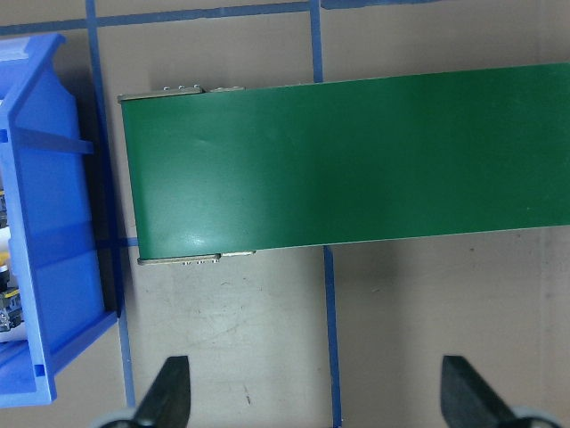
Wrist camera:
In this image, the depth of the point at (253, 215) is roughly 392 millimetres.
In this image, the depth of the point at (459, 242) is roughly 463 millimetres.
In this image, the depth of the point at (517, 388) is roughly 478 millimetres.
